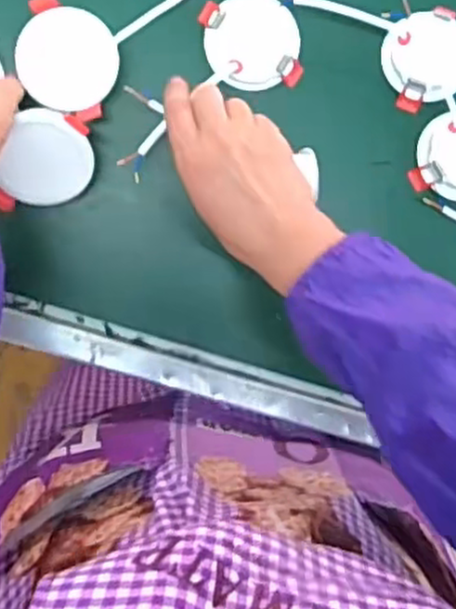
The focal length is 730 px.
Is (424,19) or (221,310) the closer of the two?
(424,19)

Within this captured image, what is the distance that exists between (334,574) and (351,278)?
148mm

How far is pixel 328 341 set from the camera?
42.4 cm

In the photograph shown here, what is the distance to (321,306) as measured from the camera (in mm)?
410

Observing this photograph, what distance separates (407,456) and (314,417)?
0.613 feet

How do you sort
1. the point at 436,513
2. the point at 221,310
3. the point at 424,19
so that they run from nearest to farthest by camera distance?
the point at 436,513
the point at 424,19
the point at 221,310

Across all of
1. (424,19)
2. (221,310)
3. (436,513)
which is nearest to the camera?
(436,513)

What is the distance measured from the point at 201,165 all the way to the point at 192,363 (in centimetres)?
18.5

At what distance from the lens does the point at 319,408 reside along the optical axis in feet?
1.929

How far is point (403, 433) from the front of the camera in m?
0.399

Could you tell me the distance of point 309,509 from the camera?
0.453 m

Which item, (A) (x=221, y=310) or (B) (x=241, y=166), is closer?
(B) (x=241, y=166)

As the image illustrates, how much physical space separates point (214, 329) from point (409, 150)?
0.758 feet

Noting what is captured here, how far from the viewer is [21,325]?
0.572 m

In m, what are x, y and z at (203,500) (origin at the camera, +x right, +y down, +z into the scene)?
(-0.012, 0.111, 0.451)

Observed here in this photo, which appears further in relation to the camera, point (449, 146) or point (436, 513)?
point (449, 146)

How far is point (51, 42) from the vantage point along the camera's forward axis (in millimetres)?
521

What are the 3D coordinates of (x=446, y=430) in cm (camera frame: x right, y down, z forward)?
(11.0, 6.2, 37.3)

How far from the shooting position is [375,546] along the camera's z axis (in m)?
0.451

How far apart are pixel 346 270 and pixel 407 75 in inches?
8.67

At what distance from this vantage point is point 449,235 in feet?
1.928

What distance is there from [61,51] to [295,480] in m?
0.344

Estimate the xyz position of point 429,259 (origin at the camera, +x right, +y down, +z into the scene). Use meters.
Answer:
(0.169, -0.037, 0.603)
